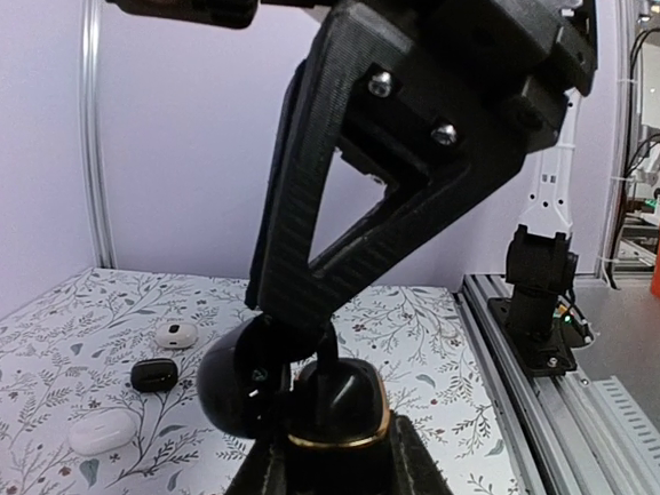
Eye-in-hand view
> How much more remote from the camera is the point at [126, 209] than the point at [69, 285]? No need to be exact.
About 104 millimeters.
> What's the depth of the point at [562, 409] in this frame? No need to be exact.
I'd say 327 millimeters.
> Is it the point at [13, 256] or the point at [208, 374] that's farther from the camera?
The point at [13, 256] is the more distant one.
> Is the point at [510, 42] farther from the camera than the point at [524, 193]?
Nope
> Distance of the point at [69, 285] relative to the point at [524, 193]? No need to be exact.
Straight line: 856 millimeters.
